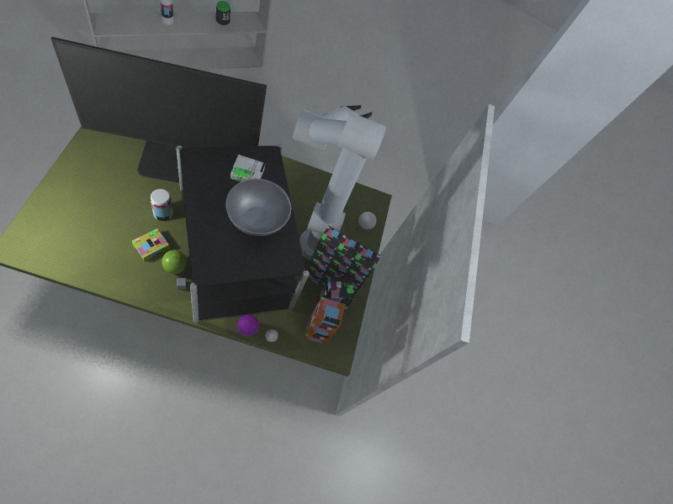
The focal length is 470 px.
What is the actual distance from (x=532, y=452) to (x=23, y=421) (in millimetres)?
2152

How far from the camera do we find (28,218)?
1.475 meters

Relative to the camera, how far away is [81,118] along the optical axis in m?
1.513

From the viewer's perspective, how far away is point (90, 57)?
1.293 meters

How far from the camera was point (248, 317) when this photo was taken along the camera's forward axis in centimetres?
143.9

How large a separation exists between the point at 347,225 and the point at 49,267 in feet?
3.223

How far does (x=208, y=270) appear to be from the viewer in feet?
4.063

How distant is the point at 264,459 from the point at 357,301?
81.0 cm

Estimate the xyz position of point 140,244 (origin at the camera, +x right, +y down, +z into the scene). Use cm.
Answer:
(-63.0, -2.6, 149.8)

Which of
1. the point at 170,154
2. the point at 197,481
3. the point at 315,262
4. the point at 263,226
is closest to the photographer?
the point at 263,226

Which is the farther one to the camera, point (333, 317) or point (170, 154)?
point (170, 154)

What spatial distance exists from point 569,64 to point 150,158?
5.300 feet

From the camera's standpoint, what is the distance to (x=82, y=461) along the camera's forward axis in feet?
5.719

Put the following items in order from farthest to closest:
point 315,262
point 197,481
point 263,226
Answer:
point 197,481, point 315,262, point 263,226

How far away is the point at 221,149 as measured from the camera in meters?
1.421

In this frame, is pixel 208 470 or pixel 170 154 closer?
pixel 170 154

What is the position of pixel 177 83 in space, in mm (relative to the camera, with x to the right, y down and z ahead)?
(-463, -490, 1358)

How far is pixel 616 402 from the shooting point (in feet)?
7.876

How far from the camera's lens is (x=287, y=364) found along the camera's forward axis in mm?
2086

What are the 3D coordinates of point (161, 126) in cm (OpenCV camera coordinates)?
(-57.2, -41.0, 152.3)

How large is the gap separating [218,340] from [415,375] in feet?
3.036

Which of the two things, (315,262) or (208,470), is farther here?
(208,470)

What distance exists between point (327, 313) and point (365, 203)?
605mm
